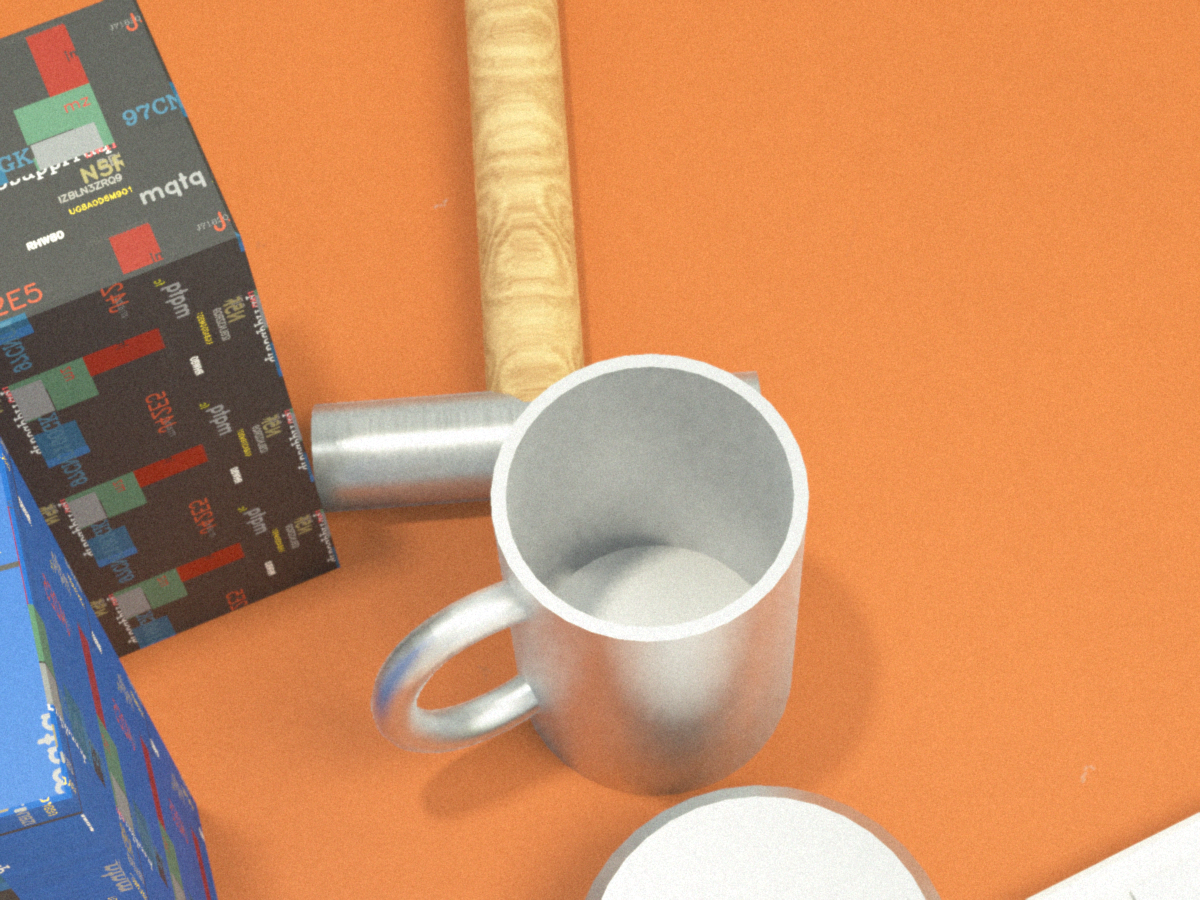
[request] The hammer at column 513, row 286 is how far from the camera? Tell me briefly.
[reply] I'd estimate 647 millimetres.
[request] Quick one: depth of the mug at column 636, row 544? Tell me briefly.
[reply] Roughly 636 millimetres.
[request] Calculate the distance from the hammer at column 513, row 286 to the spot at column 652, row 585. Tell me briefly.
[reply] I get 83 millimetres.
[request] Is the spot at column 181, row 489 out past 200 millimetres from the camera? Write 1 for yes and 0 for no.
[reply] 1
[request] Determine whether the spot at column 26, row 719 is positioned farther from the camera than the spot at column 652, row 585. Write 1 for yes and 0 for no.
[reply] 0
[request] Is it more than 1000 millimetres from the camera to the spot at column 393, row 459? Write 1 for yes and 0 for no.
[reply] 0
